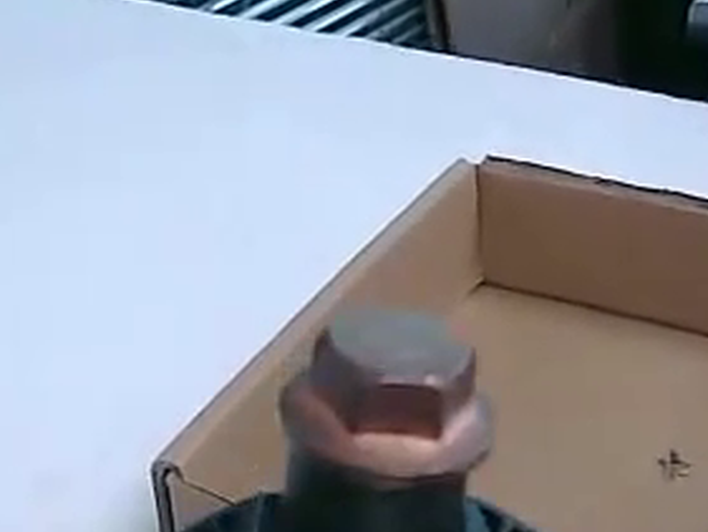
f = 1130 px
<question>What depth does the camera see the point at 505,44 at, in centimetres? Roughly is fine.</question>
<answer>about 132 centimetres</answer>
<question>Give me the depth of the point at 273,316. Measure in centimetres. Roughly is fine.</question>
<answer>about 34 centimetres</answer>
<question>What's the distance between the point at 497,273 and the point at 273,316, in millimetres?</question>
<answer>about 69 millimetres</answer>
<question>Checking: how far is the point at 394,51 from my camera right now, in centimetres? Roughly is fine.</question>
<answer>about 51 centimetres</answer>
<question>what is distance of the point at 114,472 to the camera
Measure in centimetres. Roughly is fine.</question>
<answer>about 28 centimetres</answer>
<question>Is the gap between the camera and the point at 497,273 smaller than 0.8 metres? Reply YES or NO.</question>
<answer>YES</answer>
